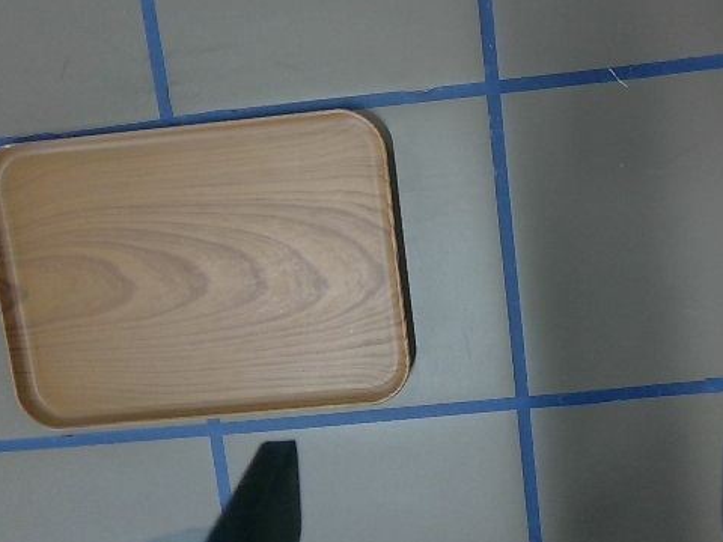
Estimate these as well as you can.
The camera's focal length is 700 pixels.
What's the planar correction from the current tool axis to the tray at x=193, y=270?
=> left by 213 millimetres, down by 34 millimetres
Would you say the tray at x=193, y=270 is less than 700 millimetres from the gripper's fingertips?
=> yes
